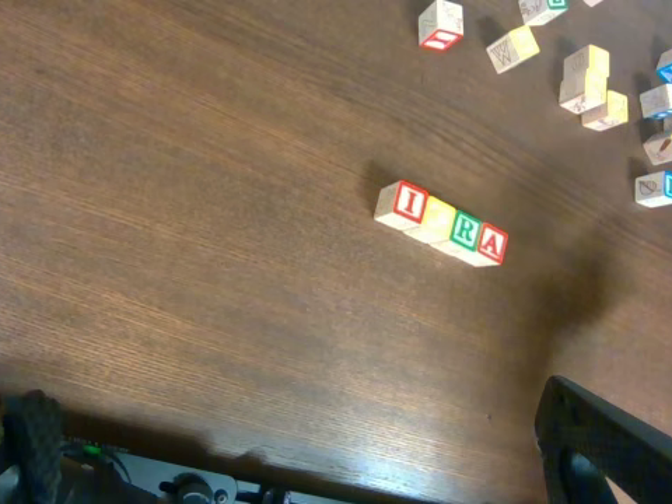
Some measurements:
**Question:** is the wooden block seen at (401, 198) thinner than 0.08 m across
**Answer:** yes

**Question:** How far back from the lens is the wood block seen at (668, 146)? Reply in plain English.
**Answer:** The estimated depth of the wood block seen at (668, 146) from the camera is 0.52 m.

